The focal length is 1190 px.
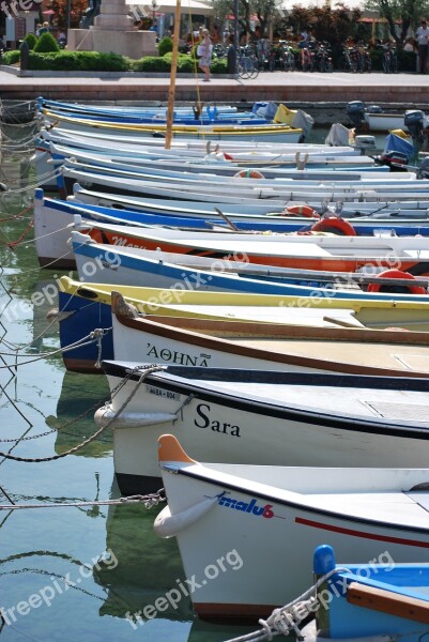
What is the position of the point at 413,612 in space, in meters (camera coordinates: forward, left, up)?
(5.39, -0.90, -1.32)

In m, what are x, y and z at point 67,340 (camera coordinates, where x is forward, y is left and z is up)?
(10.80, 1.33, -0.18)

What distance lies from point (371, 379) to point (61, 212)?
6.66m

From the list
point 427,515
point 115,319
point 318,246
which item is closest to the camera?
point 427,515

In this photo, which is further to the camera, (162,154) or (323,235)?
(162,154)

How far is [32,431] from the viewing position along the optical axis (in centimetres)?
1003

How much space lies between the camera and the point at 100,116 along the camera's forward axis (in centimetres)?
2305

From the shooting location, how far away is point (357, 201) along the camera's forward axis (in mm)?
15609

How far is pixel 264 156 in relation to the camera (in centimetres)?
1878

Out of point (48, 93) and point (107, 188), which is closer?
point (107, 188)

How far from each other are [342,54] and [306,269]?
2682 centimetres

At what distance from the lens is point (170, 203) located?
14.8m

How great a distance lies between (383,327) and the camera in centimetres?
1019

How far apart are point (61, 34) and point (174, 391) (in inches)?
1356

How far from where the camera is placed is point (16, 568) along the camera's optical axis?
760 cm

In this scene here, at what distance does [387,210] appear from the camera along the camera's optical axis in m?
15.3

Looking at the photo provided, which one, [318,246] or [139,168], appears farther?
[139,168]

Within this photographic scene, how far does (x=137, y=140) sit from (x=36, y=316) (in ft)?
24.1

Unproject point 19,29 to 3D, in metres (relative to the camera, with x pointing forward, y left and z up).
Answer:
(39.03, 6.40, 9.58)

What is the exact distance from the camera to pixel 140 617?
709cm

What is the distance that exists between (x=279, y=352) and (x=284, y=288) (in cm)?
237

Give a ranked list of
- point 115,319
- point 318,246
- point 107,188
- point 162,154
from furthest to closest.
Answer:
point 162,154 → point 107,188 → point 318,246 → point 115,319

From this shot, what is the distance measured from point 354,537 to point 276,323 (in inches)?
124
